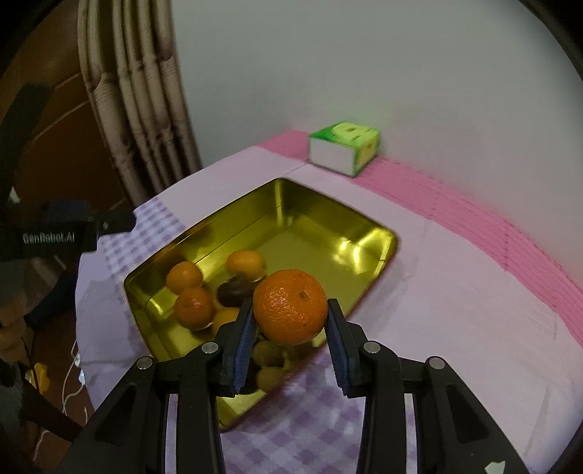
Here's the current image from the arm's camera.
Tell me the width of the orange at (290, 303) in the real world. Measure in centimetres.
Around 3.6 cm

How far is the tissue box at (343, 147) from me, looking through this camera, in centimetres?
Around 34.2 cm

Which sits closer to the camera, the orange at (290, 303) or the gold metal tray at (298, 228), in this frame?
The orange

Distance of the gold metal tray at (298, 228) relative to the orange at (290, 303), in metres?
Around 0.191 m

